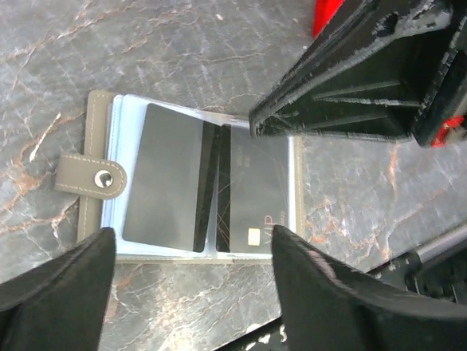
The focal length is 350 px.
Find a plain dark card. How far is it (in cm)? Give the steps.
Pixel: (170, 181)
Endpoints: (162, 245), (182, 114)
Apparent span = sqrt((182 - 162)^2 + (245 - 114)^2) = 133 px
Real span: about 8.4 cm
Depth = focal length * real span / apparent span = 350 * 8.4 / 133 = 22.1 cm
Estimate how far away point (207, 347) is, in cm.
22.3
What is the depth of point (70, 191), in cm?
19.0
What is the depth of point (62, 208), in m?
0.20
